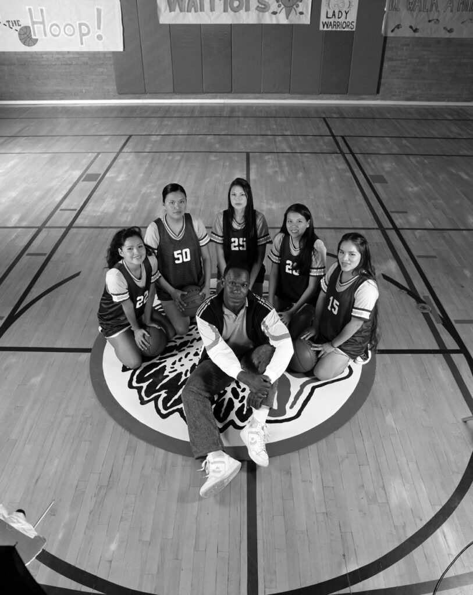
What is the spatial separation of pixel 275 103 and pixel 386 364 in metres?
8.22

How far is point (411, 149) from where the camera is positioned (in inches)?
313

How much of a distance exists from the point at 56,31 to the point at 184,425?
9672 millimetres

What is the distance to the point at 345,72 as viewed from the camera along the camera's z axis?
32.8 ft

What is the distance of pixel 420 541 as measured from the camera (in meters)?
2.44

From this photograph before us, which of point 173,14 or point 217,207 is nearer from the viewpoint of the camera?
point 217,207

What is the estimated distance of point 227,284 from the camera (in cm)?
274

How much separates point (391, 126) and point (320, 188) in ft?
11.5

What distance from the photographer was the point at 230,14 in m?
9.36

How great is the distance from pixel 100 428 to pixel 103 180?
4.64 metres

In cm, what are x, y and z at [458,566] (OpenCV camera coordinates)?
(109, 132, 233)

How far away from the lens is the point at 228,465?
266cm

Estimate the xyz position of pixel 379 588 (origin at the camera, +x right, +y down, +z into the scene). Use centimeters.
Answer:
(68, 138, 226)

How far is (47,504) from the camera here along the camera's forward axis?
262 centimetres

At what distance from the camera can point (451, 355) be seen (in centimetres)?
365

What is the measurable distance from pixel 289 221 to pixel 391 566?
82.2 inches

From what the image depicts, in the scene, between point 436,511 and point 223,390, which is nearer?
point 436,511

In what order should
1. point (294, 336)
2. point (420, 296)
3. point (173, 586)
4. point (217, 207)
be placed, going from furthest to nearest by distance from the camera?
point (217, 207)
point (420, 296)
point (294, 336)
point (173, 586)

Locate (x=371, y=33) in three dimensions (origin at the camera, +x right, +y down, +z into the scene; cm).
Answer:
(273, -536, 963)

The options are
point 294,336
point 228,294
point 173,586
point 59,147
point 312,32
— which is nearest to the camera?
point 173,586

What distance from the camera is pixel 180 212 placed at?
11.5ft

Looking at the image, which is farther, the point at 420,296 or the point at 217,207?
the point at 217,207

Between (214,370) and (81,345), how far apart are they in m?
1.36
